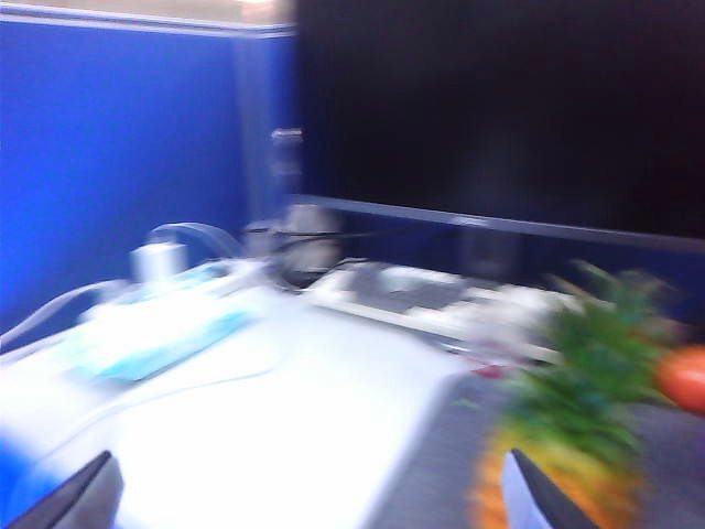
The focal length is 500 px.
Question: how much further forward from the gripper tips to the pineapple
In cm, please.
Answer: 16.2 centimetres

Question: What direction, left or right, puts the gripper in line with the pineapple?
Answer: Right

